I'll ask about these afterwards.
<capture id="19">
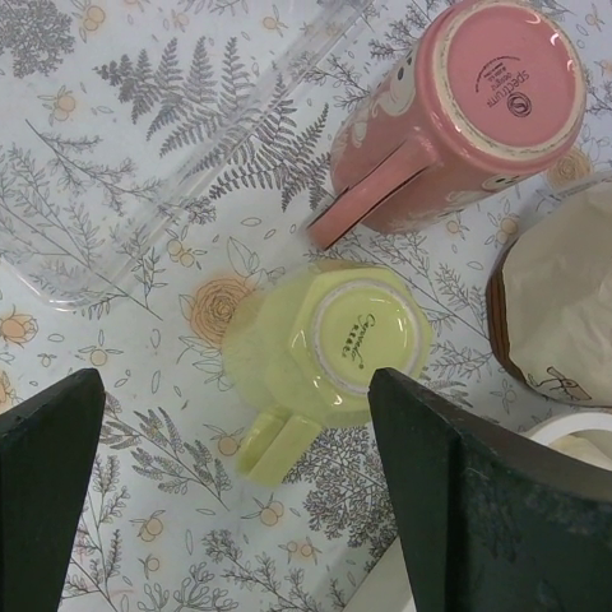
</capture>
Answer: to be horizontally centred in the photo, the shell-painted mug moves left.
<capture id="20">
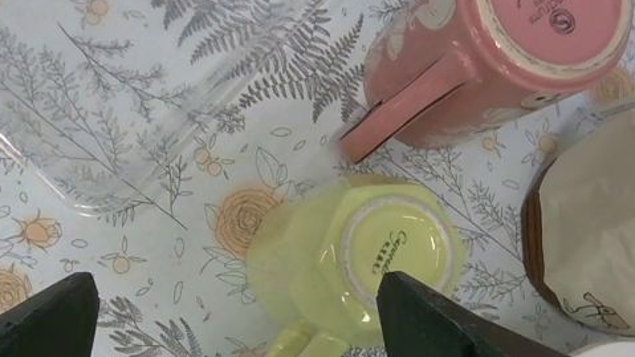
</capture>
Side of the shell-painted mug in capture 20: right.
